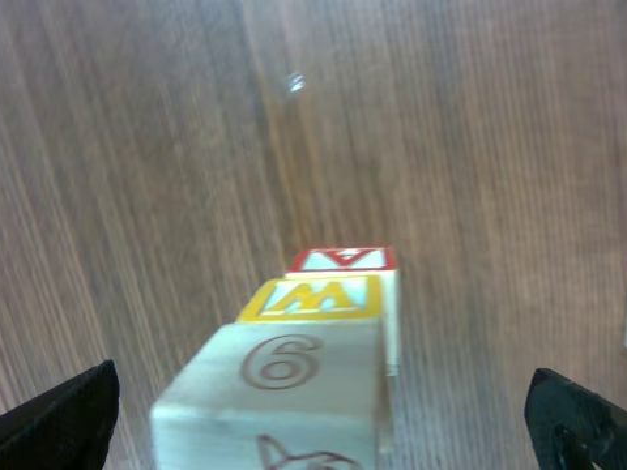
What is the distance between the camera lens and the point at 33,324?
16.4 cm

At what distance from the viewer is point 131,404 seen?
16.6cm

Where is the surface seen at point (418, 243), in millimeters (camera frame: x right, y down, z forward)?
(34, 3, 137)

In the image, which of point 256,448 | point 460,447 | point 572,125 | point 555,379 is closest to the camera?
point 256,448

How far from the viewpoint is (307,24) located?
0.420 feet

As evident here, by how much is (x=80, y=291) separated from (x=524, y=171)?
159mm

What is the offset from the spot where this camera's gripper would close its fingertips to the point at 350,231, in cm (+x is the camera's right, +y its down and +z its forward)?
(1.0, -3.6, 4.5)

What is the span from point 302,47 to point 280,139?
0.029 metres

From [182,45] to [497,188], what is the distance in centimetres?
10.9

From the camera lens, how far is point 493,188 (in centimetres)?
13.1

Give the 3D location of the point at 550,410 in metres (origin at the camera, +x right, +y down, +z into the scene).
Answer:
(0.048, 0.036, 0.085)

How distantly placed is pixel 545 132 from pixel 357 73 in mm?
59

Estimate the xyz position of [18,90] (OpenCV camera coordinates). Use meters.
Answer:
(-0.100, -0.049, 0.145)

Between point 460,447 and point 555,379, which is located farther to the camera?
point 460,447

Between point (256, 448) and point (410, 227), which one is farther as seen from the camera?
point (410, 227)

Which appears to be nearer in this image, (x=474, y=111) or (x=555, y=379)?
(x=555, y=379)

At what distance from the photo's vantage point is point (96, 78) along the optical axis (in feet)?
0.461

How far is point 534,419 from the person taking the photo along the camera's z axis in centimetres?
9.1

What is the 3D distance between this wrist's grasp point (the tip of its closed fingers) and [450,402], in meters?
0.074

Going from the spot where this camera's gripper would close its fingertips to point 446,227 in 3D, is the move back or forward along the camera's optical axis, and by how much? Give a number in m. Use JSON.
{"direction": "forward", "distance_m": 0.040}

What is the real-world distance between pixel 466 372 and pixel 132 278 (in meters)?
0.122

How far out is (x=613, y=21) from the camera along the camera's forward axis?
0.117 meters

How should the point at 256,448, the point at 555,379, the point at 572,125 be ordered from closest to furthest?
the point at 256,448 → the point at 555,379 → the point at 572,125

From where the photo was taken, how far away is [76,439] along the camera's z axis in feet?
0.267

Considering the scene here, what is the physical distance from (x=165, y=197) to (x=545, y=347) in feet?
0.451

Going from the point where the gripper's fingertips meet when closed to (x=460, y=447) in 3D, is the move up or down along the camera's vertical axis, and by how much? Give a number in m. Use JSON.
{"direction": "down", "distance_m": 0.042}

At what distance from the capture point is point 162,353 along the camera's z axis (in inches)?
6.25
